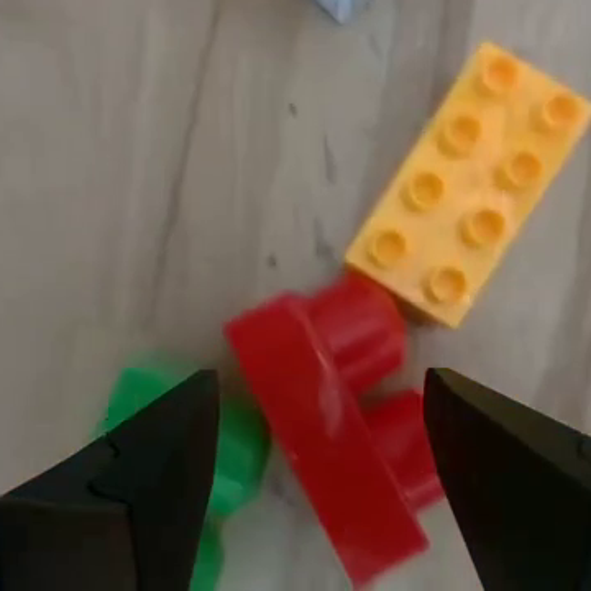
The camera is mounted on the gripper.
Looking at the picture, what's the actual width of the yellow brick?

About 3.1 cm.

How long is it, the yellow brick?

6.2 cm.

